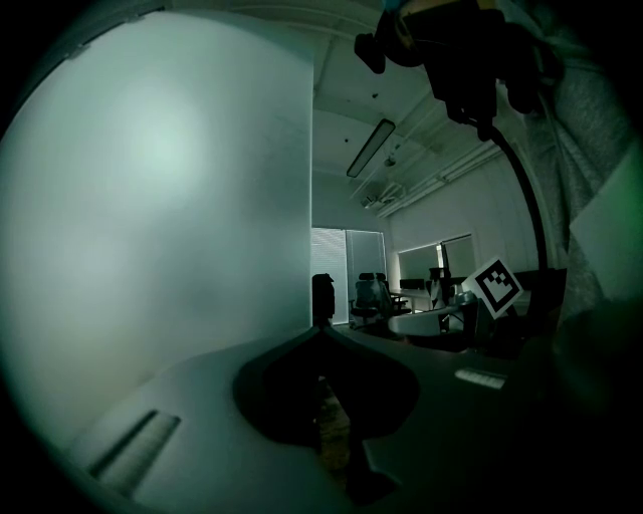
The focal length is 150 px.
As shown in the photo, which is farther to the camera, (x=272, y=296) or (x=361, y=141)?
(x=361, y=141)

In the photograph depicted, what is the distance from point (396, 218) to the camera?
385.4 cm

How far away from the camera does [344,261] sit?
3506mm

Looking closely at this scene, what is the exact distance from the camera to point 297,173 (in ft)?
0.639

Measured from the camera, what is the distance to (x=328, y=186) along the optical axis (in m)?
3.671

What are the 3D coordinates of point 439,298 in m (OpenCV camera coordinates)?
(1.603, 0.628, 1.711)

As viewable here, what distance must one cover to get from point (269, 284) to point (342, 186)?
4.089 m

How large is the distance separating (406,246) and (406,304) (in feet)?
5.108

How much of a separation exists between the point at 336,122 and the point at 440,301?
10.590 ft

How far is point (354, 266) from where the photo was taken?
3547 mm

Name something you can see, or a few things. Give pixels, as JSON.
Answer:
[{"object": "door", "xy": [172, 202]}]

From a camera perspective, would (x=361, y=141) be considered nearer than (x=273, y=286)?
No

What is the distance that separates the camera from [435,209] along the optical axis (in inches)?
109.98

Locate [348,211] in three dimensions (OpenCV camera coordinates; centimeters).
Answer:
(67.8, -105.0, 374.0)

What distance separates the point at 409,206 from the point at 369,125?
7.117 ft

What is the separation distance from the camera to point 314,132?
2.322 m

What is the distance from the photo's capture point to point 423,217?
3095 mm

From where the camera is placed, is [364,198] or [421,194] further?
[364,198]
